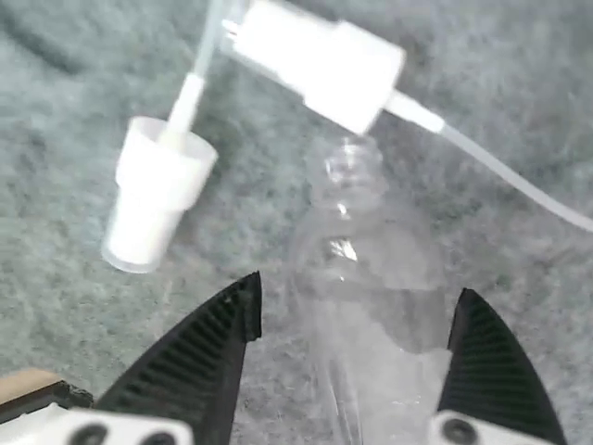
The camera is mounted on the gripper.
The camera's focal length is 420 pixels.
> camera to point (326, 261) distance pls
Looks like 5.6 inches.
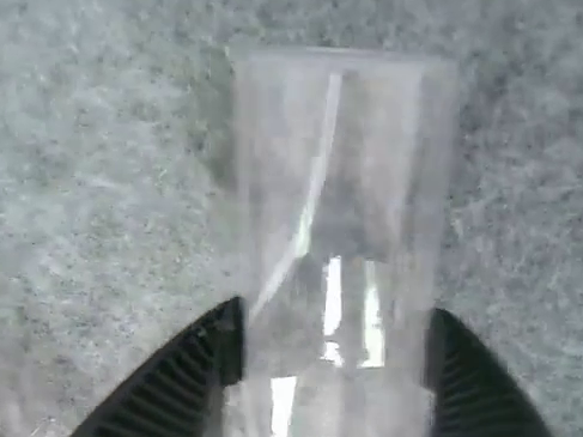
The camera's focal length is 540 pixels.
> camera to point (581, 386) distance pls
Looks like 5.3 inches.
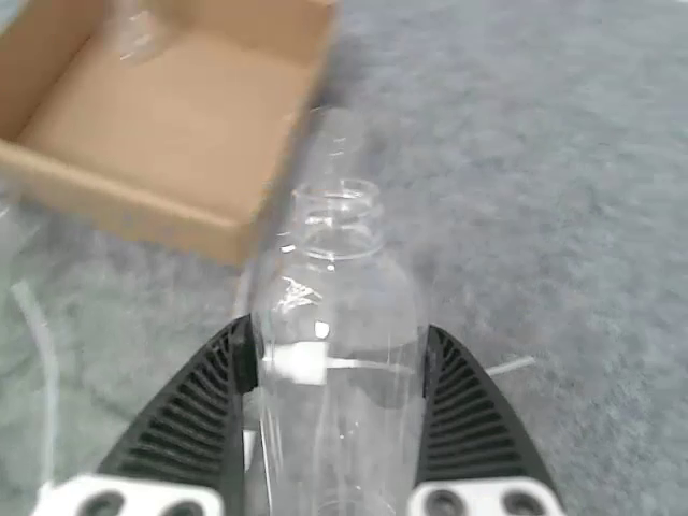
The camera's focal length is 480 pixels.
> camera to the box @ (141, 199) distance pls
Looks like 8.7 inches.
